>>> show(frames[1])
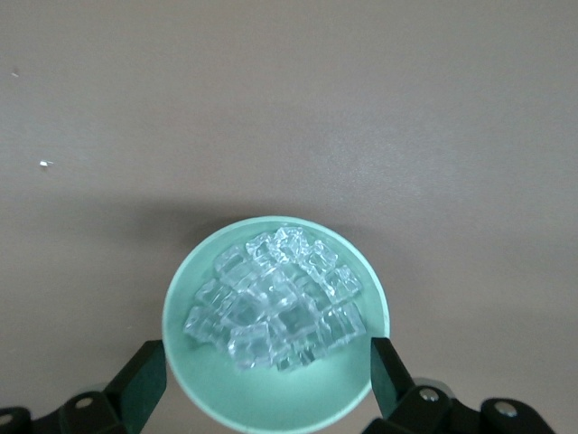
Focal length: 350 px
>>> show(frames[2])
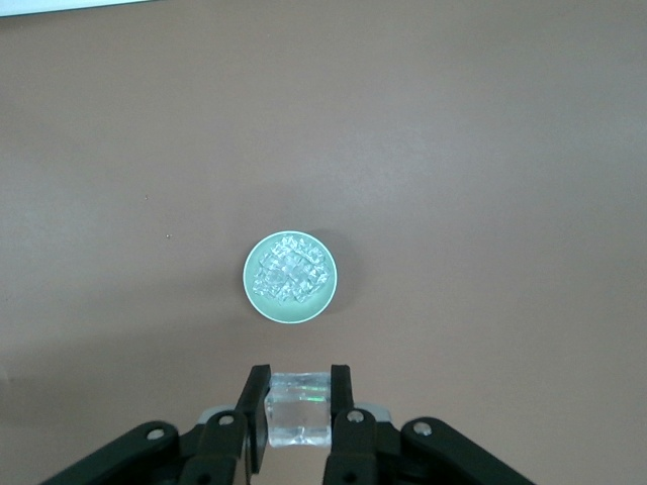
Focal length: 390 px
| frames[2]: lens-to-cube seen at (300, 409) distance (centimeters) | 14.0 |
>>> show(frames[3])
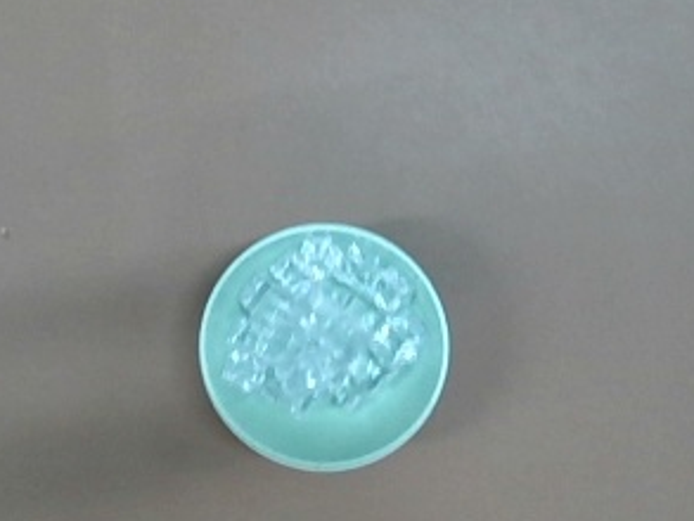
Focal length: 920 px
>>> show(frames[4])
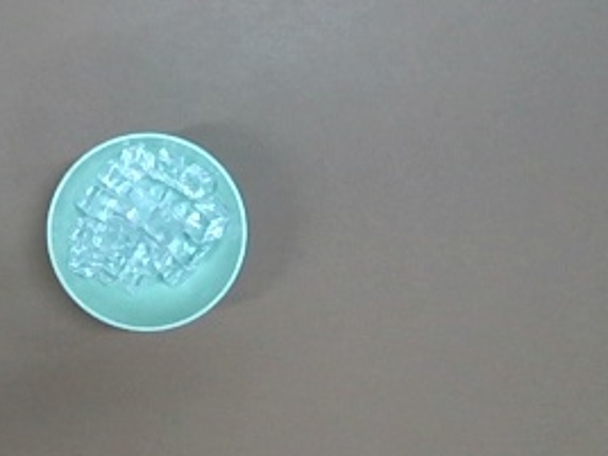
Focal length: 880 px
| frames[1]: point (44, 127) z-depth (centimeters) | 25.4 |
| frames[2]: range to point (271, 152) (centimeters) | 59.8 |
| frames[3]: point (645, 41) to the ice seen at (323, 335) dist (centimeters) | 24.7 |
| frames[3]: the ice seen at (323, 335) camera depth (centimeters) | 51.8 |
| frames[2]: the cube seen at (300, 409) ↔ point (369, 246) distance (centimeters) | 48.0 |
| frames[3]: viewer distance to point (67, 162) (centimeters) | 53.7 |
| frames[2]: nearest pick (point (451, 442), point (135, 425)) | point (451, 442) |
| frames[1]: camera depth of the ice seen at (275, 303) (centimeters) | 23.2 |
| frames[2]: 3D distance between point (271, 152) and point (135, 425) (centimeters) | 49.1 |
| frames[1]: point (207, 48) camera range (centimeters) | 24.7 |
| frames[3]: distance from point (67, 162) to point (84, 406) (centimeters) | 14.8 |
